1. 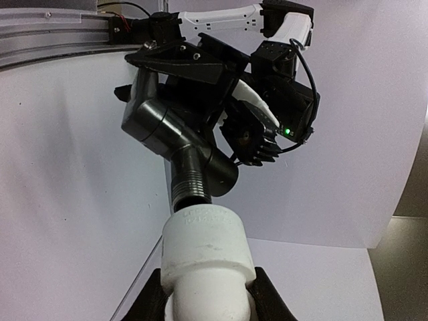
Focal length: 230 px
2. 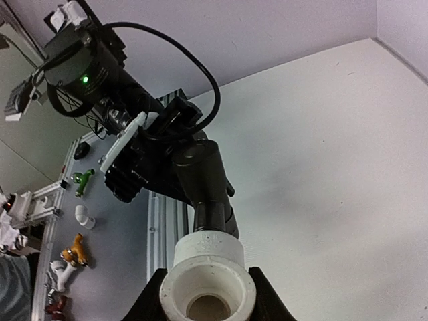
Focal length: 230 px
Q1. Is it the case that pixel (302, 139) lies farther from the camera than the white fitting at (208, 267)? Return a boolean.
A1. True

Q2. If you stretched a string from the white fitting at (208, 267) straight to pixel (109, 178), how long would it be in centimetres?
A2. ~8.9 cm

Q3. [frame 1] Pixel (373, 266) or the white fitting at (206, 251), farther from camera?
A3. That's pixel (373, 266).

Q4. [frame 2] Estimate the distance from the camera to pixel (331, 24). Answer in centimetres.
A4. Approximately 58.5 cm.

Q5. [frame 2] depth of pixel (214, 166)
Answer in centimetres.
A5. Its depth is about 13.5 cm.

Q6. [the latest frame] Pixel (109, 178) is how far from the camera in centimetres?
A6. Maybe 13.4 cm.

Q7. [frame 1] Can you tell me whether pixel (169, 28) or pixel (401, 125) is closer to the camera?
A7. Pixel (169, 28) is nearer the lens.

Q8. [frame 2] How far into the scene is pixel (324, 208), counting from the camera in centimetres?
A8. Its depth is about 37.9 cm.

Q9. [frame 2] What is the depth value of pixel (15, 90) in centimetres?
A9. The depth is 66.4 cm.

